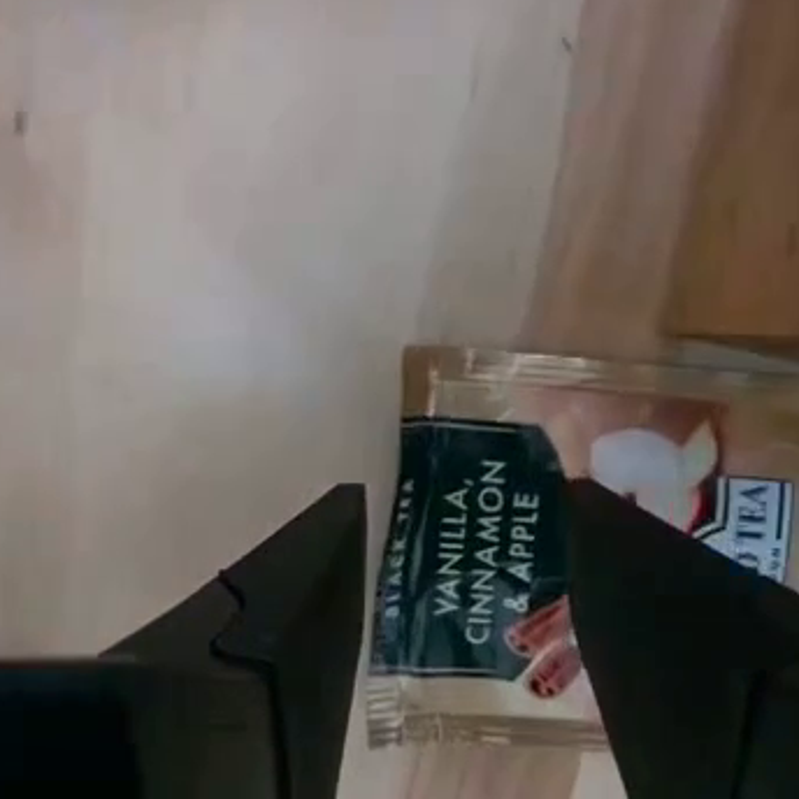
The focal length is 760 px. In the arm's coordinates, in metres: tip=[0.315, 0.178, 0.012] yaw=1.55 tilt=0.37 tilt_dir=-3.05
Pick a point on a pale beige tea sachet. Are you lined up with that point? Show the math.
Pale beige tea sachet: pixel (470, 544)
Spot straight below the gripper: (465, 505)
Offset right in the image ≈ 0.001 m
Offset up in the image ≈ -0.007 m
Image right, in the arm's axes = (cos(yaw), sin(yaw)) = (cos(1.55), sin(1.55)) = (0.021, 1.000)
Image up, in the arm's axes = (-sin(yaw), cos(yaw)) = (-1.000, 0.021)
Move = offset right * image right + offset up * image up = 0.001 * (0.021, 1.000) + (-0.007) * (-1.000, 0.021) = (0.007, 0.001) m
New position = tip + move = (0.315, 0.178) + (0.007, 0.001) = (0.322, 0.179) m
Length of the move = sqrt(0.007^2 + 0.001^2) = 0.007 m
Lined up (within 0.02 m)? 0.007 < 0.02, so yes
